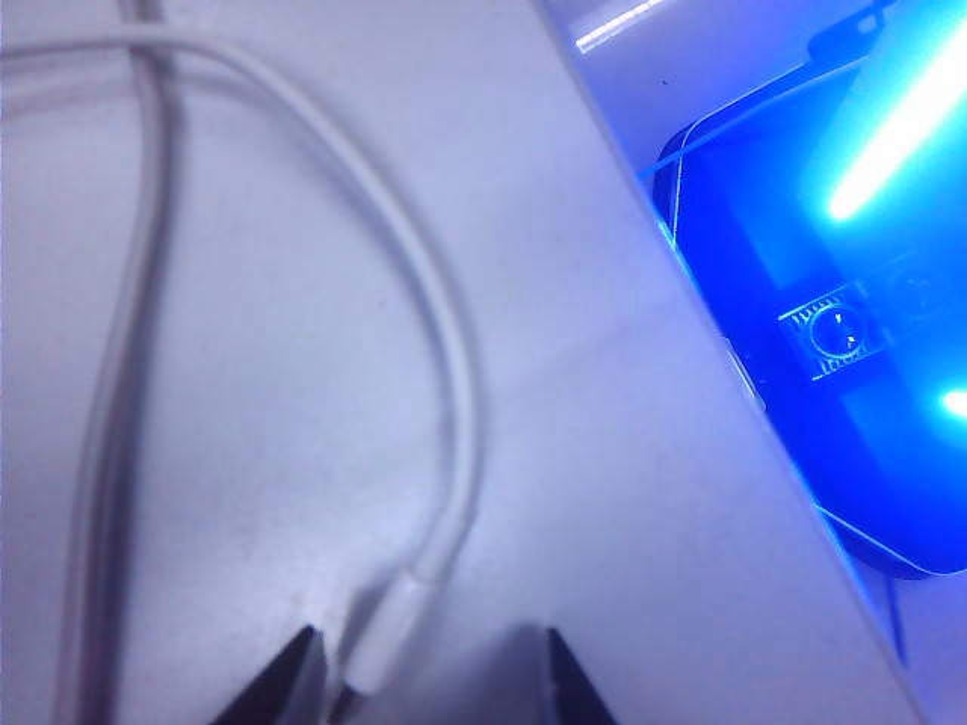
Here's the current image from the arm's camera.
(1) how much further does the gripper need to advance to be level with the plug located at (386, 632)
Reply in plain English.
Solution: Along the gripper's pointing direction, the plug located at (386, 632) lies ahead of the fingertips by 9 mm.
